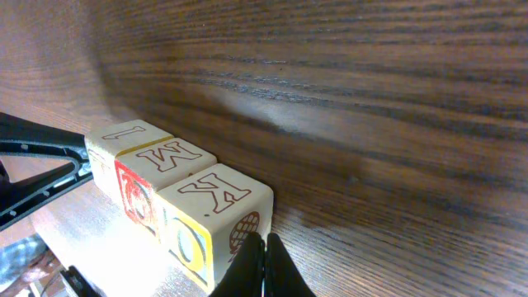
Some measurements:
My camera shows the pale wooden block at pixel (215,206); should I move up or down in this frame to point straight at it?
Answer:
Up
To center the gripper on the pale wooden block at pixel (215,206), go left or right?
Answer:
Left
